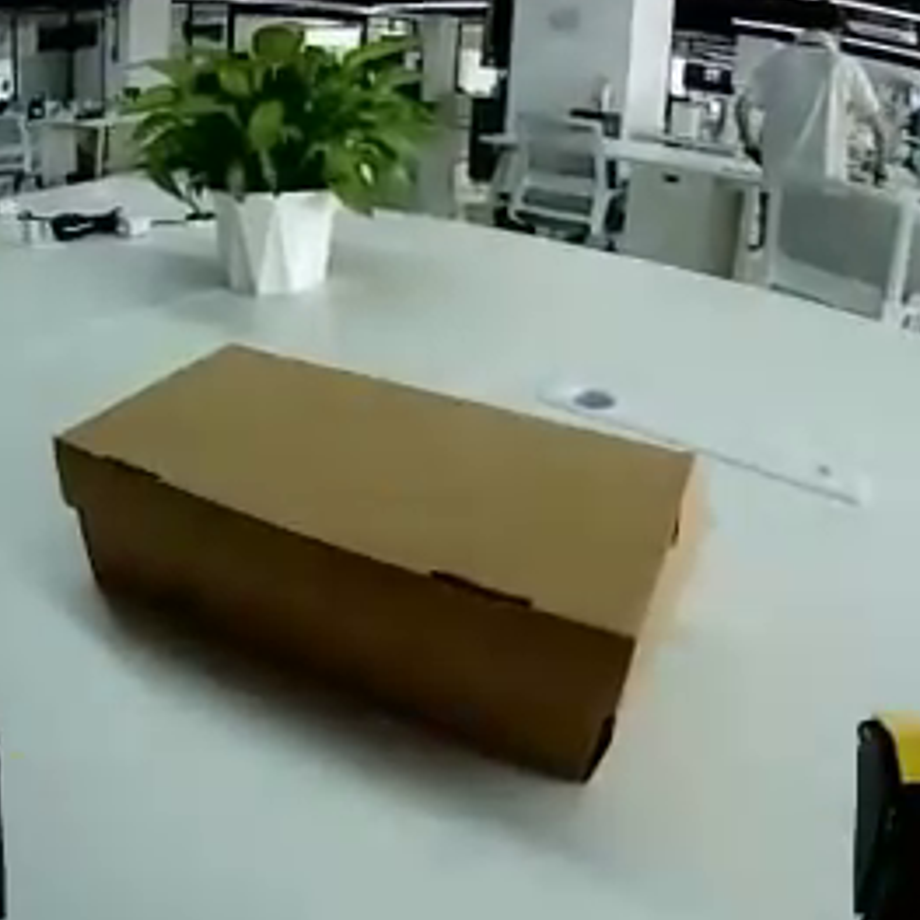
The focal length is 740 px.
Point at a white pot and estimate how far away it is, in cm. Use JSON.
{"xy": [271, 232], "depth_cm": 84.6}
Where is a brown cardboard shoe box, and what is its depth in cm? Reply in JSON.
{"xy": [428, 547], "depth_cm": 28.8}
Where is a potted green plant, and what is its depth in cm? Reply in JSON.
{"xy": [288, 127], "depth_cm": 78.6}
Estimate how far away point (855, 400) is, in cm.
67.8
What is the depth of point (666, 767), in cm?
29.1
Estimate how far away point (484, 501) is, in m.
0.320
